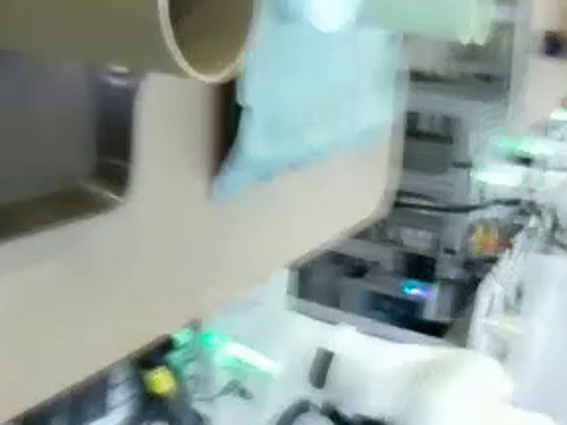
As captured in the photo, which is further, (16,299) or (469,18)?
(469,18)

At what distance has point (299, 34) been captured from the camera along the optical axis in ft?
2.395

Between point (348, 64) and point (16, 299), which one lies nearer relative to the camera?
point (16, 299)

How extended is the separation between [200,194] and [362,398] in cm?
38.4

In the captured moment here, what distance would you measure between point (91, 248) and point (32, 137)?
0.465ft

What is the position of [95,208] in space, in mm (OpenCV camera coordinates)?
(-144, -3, 541)

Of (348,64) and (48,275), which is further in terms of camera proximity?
(348,64)

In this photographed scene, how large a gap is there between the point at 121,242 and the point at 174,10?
11.95 inches

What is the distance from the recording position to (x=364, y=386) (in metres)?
0.954

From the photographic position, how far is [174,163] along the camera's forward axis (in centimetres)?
70.4

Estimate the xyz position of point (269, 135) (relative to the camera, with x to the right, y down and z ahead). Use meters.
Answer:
(-0.013, -0.078, 0.728)

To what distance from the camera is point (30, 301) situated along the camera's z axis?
21.91 inches

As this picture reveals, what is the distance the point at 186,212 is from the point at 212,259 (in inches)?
3.53

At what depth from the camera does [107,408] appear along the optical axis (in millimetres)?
910

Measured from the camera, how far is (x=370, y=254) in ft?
8.104

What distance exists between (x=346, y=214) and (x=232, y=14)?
68.8cm

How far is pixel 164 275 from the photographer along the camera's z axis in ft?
2.428

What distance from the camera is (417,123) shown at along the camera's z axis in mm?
2327

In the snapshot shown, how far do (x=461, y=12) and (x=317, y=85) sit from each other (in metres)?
0.179

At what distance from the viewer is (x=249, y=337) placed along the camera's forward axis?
101.4 centimetres

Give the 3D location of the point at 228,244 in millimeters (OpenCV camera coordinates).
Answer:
(-64, 37, 835)
